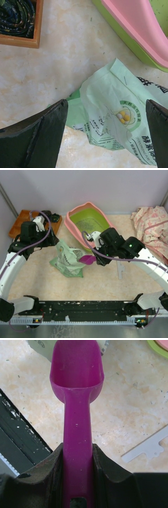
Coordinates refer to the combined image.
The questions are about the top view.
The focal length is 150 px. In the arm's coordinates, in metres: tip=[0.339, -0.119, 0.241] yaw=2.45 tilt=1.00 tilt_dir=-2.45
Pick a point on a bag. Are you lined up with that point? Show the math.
Bag: pixel (124, 108)
Where the gripper would land if it went straight down: (89, 102)
Gap right in the picture ≈ 0.041 m
Gap up in the picture ≈ -0.009 m
Picture right, in the arm's axes = (cos(yaw), sin(yaw)) = (cos(2.45), sin(2.45)) = (-0.770, 0.638)
Picture up, in the arm's axes = (-sin(yaw), cos(yaw)) = (-0.638, -0.770)
Move = gap right × picture right + gap up × picture up = 0.041 × (-0.770, 0.638) + (-0.009) × (-0.638, -0.770) = (-0.026, 0.033) m
Goal = tip + move = (0.339, -0.119) + (-0.026, 0.033) = (0.313, -0.086) m
Distance to move = √((-0.026)² + 0.033²) = 0.042 m
Lined up (within 0.02 m)? 0.042 ≥ 0.02, so no
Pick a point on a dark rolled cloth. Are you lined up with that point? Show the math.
Dark rolled cloth: pixel (9, 14)
Where the gripper would land if it went straight down: (89, 102)
Gap right in the picture ≈ -0.138 m
Gap up in the picture ≈ 0.156 m
Picture right, in the arm's axes = (cos(yaw), sin(yaw)) = (cos(2.45), sin(2.45)) = (-0.770, 0.638)
Picture up, in the arm's axes = (-sin(yaw), cos(yaw)) = (-0.638, -0.770)
Move = gap right × picture right + gap up × picture up = -0.138 × (-0.770, 0.638) + 0.156 × (-0.638, -0.770) = (0.007, -0.208) m
Goal = tip + move = (0.339, -0.119) + (0.007, -0.208) = (0.346, -0.327) m
Distance to move = √(0.007² + (-0.208)²) = 0.208 m
Lined up (within 0.02 m)? 0.208 ≥ 0.02, so no
